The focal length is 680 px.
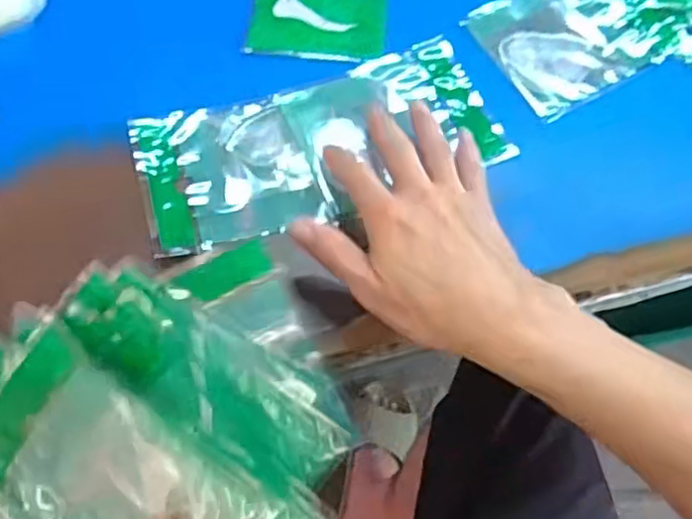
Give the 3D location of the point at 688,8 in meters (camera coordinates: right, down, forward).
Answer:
(0.262, -0.192, 0.525)

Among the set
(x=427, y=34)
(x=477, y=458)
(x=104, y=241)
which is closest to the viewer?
(x=104, y=241)

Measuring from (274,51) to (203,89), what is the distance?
6.2cm

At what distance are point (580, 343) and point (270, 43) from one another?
0.311 metres

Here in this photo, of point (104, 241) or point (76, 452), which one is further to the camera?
point (104, 241)

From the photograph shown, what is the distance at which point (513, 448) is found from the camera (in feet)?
2.005

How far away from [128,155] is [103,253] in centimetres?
7.8

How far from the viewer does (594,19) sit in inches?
20.71

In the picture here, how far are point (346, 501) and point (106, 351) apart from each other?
744mm

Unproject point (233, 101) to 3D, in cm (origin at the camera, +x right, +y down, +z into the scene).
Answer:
(-7.9, -11.1, 47.5)

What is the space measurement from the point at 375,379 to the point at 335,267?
2.487 ft

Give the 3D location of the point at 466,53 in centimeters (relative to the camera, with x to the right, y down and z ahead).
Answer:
(8.9, -15.2, 50.3)

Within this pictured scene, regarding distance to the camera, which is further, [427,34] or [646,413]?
[427,34]

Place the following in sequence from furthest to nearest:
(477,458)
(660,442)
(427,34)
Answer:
(477,458), (427,34), (660,442)

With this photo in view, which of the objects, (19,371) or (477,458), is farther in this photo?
(477,458)

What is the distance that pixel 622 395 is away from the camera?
0.330m

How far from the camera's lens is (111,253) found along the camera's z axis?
1.346 ft

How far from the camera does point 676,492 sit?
33.4cm

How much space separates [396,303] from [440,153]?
0.361 feet

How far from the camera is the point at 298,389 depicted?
369 millimetres

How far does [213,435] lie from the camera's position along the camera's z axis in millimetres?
332

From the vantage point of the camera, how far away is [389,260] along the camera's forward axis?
14.82 inches

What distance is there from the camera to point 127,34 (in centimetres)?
50.0
